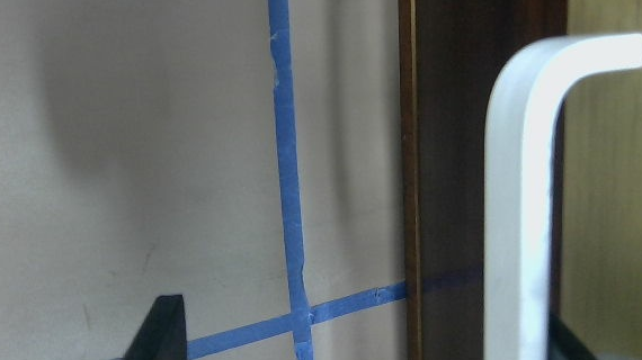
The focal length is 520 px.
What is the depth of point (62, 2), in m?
0.214
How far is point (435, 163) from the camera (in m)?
0.248
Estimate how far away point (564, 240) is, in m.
0.151
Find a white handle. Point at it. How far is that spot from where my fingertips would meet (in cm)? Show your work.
Where the fingertips would meet: pixel (340, 303), depth ≈ 16.0 cm
White handle: pixel (531, 87), depth ≈ 13.0 cm
Ahead = object depth - fingertip depth = 13.0 - 16.0 = -3.0 cm
Right of the fingertips ≈ 4.5 cm
Down from the fingertips ≈ -6.5 cm
Distance = √(ahead² + right² + down²) = √((-3.0)² + 4.5² + (-6.5)²) = 8.5 cm
